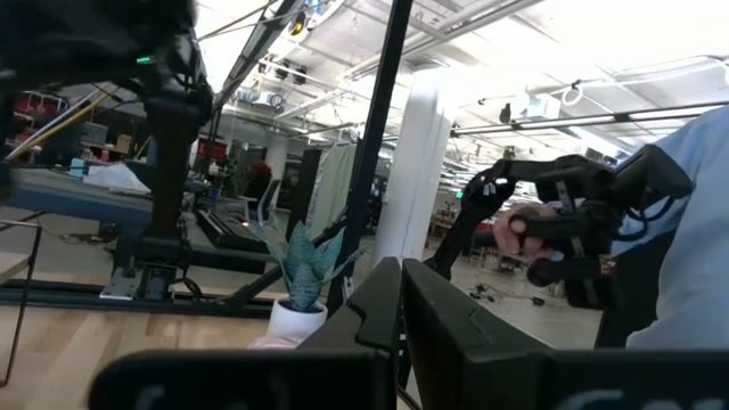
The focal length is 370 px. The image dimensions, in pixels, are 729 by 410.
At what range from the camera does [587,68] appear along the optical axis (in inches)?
140.86

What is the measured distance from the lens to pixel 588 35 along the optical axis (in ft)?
10.299

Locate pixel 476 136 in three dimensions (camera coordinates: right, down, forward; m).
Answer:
(1.422, -0.948, 4.805)

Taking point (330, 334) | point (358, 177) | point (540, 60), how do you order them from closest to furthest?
point (330, 334) < point (358, 177) < point (540, 60)

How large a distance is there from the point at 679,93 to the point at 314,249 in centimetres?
451.1

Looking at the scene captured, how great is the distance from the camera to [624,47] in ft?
10.416

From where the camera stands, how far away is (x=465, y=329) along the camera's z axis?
0.064 meters

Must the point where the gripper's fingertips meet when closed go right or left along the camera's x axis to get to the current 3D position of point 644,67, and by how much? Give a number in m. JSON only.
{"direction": "right", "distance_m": 2.553}

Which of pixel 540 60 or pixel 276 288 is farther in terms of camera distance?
pixel 540 60

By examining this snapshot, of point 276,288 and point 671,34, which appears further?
point 671,34

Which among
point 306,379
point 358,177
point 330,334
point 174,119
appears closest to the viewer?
point 306,379

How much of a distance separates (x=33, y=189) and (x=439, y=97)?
10.657 ft

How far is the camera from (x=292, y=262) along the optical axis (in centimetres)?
59.7

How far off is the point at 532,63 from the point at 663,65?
1.099 m

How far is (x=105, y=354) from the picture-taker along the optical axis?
481 mm

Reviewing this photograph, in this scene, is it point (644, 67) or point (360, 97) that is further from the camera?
point (360, 97)

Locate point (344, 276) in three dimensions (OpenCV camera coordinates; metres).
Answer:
(-0.048, 0.141, 0.773)

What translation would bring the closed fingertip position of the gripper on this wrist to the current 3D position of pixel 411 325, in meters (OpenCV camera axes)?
(0.000, 0.009, -0.021)

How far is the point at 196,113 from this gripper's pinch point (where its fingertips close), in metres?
0.531

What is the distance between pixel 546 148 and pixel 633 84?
49.45 inches

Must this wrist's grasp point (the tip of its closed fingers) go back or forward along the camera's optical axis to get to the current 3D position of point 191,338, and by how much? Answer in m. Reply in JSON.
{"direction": "forward", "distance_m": 0.465}

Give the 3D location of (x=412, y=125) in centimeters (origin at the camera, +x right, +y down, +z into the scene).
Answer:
(44.6, -81.7, 363.6)

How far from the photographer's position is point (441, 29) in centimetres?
321.7

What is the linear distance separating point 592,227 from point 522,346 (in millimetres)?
377

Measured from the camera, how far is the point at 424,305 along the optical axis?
7.8 cm

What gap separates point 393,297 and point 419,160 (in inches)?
140.29

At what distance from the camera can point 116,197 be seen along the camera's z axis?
3.082 feet
